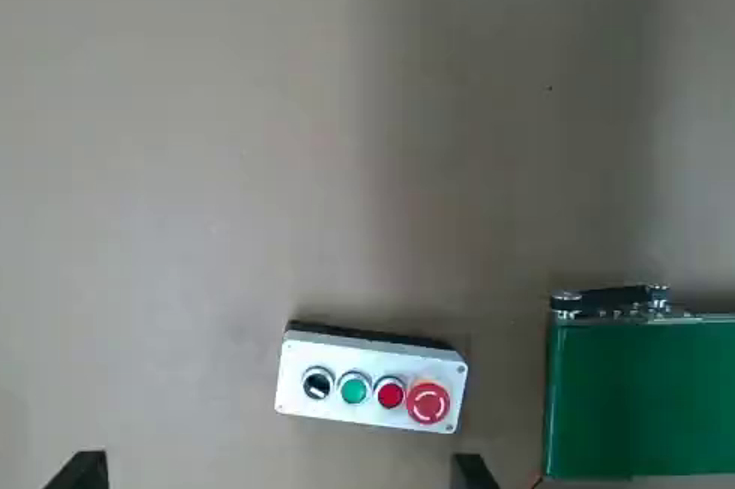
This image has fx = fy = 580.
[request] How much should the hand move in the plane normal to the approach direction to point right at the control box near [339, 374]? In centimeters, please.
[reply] Right 2.5 cm, down 8.7 cm
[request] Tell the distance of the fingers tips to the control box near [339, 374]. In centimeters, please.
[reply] Roughly 37.5 cm
